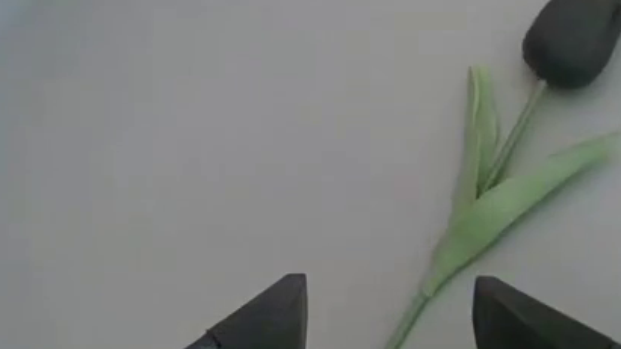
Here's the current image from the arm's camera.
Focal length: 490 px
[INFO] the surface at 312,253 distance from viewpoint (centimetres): 25.1
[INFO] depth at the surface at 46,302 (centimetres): 34.0
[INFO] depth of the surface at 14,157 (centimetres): 39.0
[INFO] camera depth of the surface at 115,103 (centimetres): 34.8
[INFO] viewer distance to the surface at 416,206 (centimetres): 23.0
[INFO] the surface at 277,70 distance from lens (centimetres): 28.8
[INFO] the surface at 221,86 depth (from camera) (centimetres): 30.6
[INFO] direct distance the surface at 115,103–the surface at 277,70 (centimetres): 12.9
